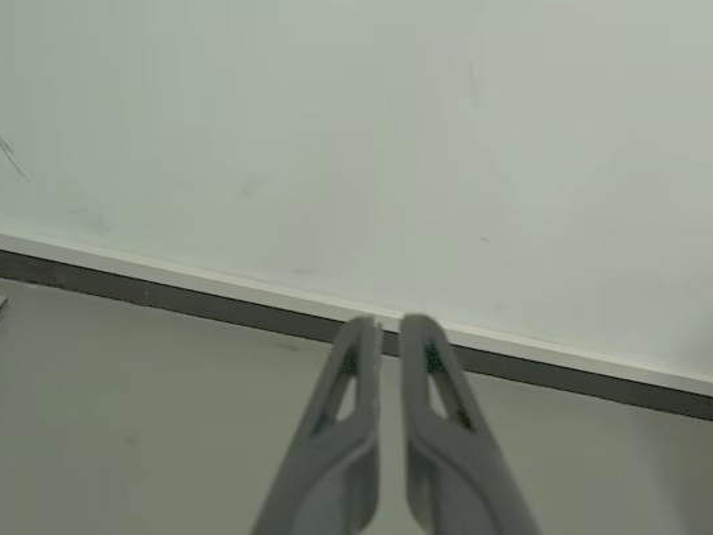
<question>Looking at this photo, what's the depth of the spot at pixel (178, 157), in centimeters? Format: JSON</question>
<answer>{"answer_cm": 70.3}</answer>
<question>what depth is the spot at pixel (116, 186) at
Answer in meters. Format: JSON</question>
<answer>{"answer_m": 0.724}</answer>
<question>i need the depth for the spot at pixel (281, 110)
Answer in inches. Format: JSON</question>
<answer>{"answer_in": 26.3}</answer>
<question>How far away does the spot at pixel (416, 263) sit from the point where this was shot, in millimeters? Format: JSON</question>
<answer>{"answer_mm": 761}</answer>
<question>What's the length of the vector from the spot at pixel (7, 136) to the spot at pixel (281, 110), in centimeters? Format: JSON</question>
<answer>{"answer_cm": 30.0}</answer>
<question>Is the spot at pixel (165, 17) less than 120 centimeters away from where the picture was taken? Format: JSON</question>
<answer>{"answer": true}</answer>
